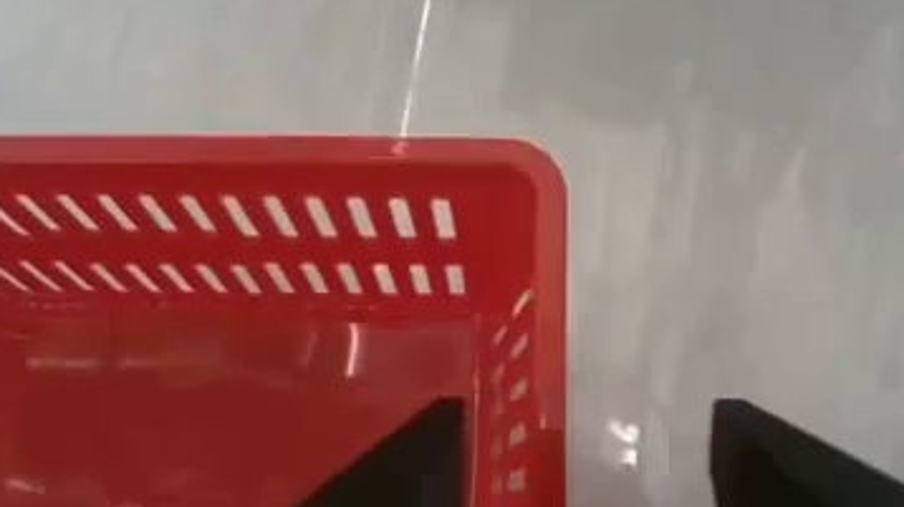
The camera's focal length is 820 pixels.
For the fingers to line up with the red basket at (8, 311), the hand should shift 4.8 inches to the left.
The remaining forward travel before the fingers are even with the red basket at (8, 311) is 2.7 inches.
